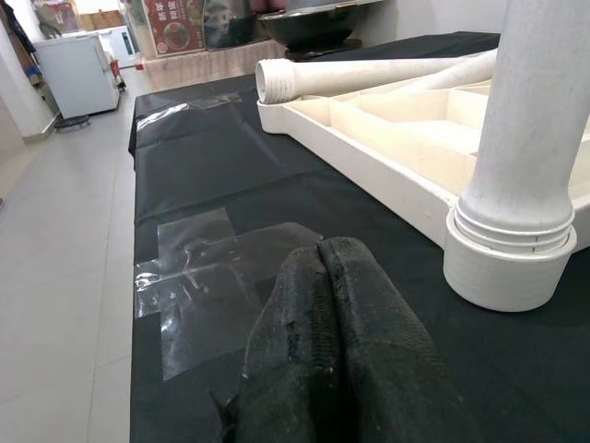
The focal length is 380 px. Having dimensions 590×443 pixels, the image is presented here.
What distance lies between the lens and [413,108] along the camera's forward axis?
419 millimetres

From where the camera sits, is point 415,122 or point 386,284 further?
point 415,122

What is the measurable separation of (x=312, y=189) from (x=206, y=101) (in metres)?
0.368

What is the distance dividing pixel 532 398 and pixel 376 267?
0.115 metres

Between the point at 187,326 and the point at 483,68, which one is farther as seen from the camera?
the point at 483,68

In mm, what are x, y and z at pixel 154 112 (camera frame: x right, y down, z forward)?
(-234, -174, 600)

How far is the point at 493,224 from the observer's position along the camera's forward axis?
168mm

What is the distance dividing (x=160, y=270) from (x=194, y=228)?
5.0cm

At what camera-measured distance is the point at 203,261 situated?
0.815ft

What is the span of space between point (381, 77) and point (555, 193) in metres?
0.341

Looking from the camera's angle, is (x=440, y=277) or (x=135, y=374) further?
(x=440, y=277)

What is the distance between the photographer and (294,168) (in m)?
0.358

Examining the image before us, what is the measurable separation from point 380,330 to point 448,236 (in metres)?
0.140

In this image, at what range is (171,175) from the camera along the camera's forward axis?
37.7 cm

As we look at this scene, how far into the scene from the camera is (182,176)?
1.226 ft

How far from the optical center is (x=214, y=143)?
0.446m

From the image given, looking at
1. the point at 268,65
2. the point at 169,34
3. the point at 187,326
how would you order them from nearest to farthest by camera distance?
the point at 187,326 < the point at 268,65 < the point at 169,34

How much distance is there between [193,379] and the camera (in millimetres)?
171

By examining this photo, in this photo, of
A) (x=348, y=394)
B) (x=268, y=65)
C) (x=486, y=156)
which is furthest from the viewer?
(x=268, y=65)

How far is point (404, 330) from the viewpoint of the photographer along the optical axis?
0.063 m

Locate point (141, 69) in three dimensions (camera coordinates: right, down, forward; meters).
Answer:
(-0.546, -0.521, 1.285)

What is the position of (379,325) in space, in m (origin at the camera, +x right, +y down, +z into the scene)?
(0.014, 0.018, 0.064)

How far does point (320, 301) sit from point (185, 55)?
4.676 ft
